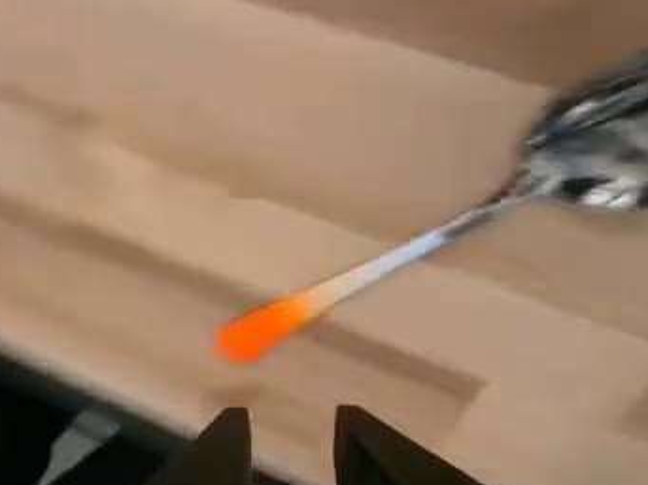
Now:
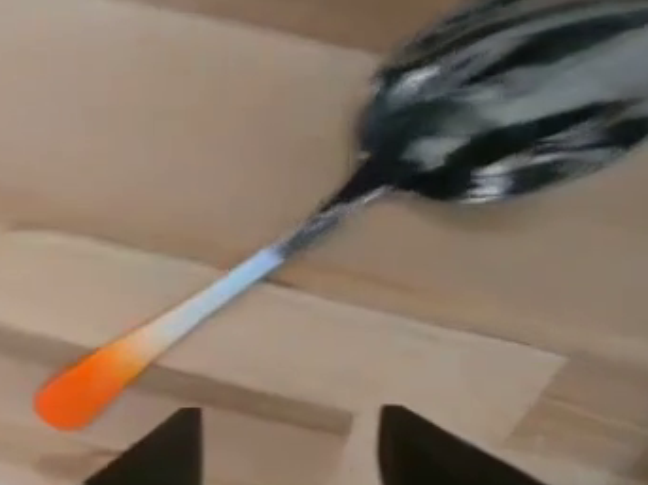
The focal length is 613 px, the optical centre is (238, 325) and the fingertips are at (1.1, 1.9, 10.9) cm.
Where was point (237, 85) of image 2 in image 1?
[433, 102]
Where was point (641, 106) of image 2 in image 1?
out of view
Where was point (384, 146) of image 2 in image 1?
[543, 159]
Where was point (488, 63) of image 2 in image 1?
[635, 103]
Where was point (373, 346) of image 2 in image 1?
[506, 323]
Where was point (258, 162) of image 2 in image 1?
[438, 162]
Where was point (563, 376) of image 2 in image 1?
out of view
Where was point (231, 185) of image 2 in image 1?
[413, 178]
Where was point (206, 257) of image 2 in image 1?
[381, 234]
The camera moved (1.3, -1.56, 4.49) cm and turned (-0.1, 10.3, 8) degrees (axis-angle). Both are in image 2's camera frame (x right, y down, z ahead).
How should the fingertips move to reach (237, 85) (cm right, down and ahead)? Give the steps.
In image 1: (433, 102)
Lens distortion: small
Without the rotation = (433, 102) rotated by (0.1, -10.3, -8) degrees = (286, 92)
Shift in x = 286 - 237 = 49 px
Pixels from centre = 286 - 238 = 48 px
Depth = (focal length * move right - pixels from centre * move ahead) / shift = (613 * 1.3 - 48 * 4.49) / 49 = (796.9 - 215.52) / 49 = 581.38 / 49 = 11.9 cm
Right of the camera = (x - centre x) * depth / focal length = (237 - 238) * 11.9 / 613 = 0.0 cm
Down from the camera = (y - centre y) * depth / focal length = (85 - 325) * 11.9 / 613 = -4.7 cm
Offset = (right, down, depth) - fingertips = (0.0, -4.7, 11.9) - (1.1, 1.9, 10.9) = (-1.1, -6.6, 1.0) cm
If I closed now, would that point be between the fingertips? no
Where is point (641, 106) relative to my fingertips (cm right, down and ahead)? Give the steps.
In image 1: out of view, so can't triangulate
Depth ~ 10.5 cm
Right of the camera = (x - centre x) * depth / focal length = (641 - 238) * 10.5 / 613 = 6.9 cm
Down from the camera = (y - centre y) * depth / focal length = (106 - 325) * 10.5 / 613 = -3.8 cm
Offset = (right, down, depth) - fingertips = (6.9, -3.8, 10.5) - (1.1, 1.9, 10.9) = (5.8, -5.7, -0.4) cm
If I closed now, would that point be between the fingertips? no
